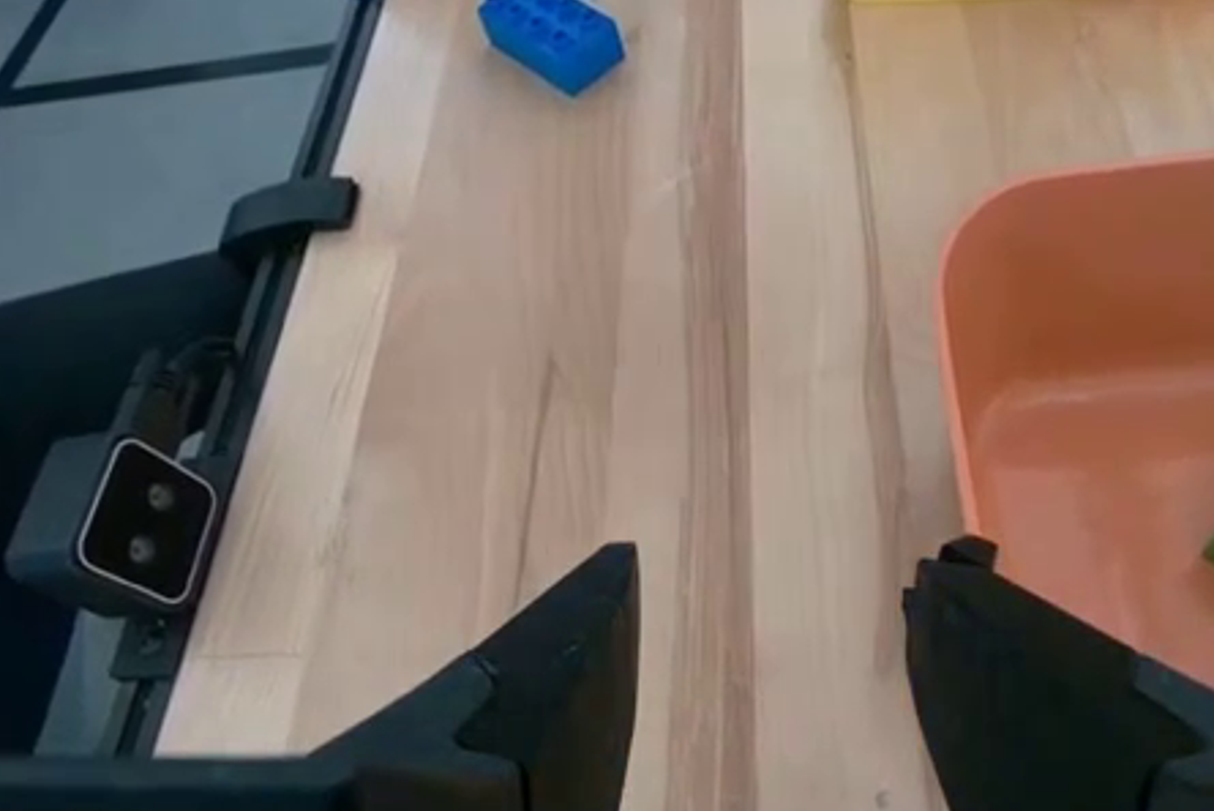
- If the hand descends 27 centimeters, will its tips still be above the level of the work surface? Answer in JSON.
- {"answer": false}
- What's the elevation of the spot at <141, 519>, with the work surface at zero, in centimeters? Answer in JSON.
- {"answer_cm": 3.5}
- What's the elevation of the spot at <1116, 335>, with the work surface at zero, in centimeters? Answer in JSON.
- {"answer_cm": 1.8}
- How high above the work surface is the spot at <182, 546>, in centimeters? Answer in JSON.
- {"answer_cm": 1.7}
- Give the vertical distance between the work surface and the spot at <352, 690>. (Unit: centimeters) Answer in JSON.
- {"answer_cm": 0.0}
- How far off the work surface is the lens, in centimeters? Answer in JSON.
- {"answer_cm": 24.7}
